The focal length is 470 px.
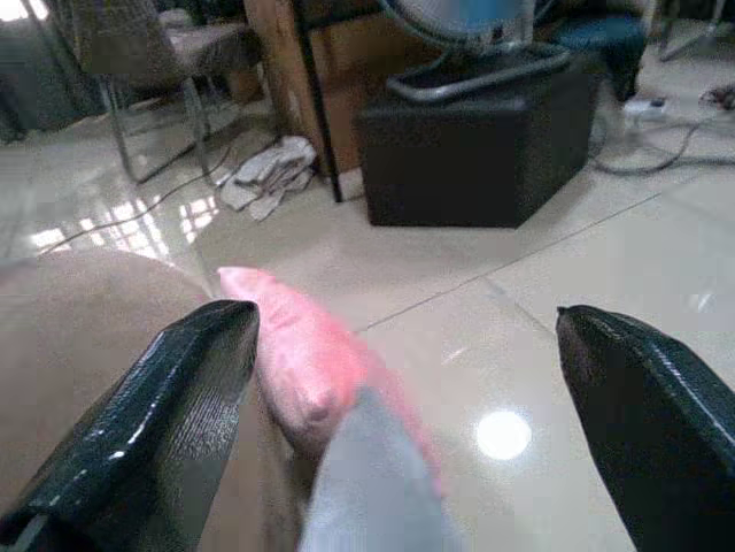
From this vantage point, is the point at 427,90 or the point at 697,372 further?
the point at 427,90

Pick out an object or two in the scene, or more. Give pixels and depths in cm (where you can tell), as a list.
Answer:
- black box (484, 137): 95.0 cm
- pink pillow (304, 363): 44.5 cm
- chair (148, 56)

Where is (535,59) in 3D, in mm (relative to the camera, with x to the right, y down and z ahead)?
(361, -478, 1033)

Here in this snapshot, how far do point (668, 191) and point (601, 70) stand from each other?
1.061ft

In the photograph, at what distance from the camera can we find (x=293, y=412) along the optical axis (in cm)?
42.6

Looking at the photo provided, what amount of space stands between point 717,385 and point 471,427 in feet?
2.39

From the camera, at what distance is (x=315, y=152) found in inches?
53.21

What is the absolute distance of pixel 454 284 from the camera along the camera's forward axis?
98.0cm

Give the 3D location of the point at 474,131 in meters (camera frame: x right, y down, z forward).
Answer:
(0.207, -0.291, 0.945)

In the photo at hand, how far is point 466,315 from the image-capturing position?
3.000ft

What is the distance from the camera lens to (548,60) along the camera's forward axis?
990 millimetres

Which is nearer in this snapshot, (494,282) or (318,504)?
(318,504)

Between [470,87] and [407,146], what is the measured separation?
0.558 feet

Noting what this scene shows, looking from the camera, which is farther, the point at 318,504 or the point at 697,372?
the point at 318,504

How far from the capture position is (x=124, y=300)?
48.9cm

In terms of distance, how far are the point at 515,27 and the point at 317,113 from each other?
51.1cm

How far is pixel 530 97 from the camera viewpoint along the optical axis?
915 mm

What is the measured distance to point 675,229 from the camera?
1001mm
